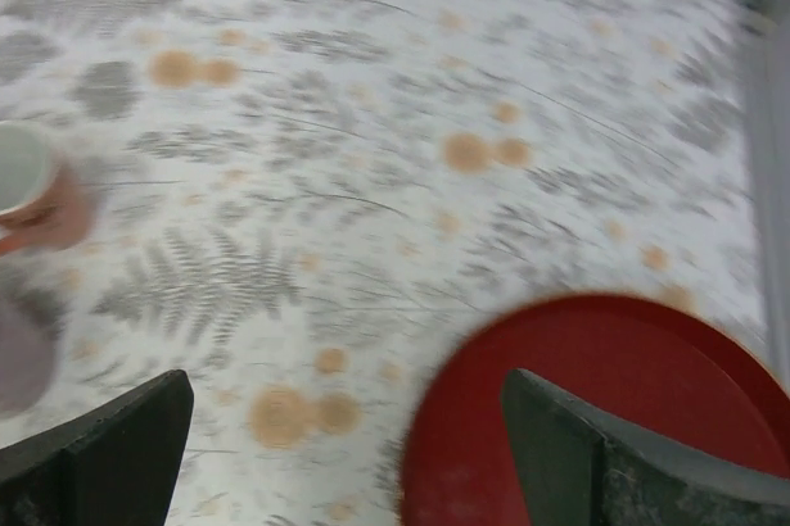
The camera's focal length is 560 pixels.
Would translating the red plate @ 617,347 in the image's +x direction increase its horizontal distance from the gripper? Reply YES or NO.
YES.

In the wrist camera's frame, what's the left/right, up/down and forward/back translation from the red plate @ 617,347 to the brown cup @ 8,182? (Unit: cm)
Left 42.5 cm; up 11.0 cm; back 6.5 cm.

